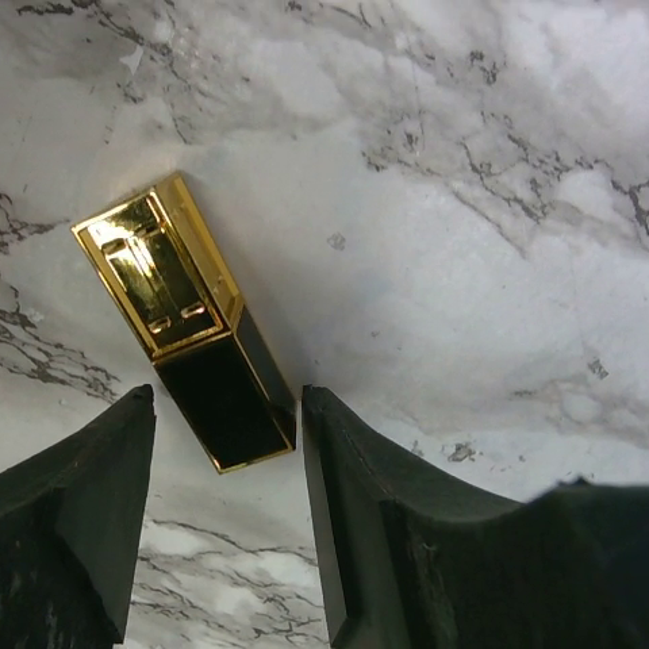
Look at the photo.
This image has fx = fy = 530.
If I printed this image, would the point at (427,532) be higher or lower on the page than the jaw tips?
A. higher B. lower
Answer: B
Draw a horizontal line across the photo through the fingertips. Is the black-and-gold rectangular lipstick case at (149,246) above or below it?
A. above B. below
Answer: A
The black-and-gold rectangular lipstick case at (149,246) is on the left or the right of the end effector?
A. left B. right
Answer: A
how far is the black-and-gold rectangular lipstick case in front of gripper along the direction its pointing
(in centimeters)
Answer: 1.6 centimeters
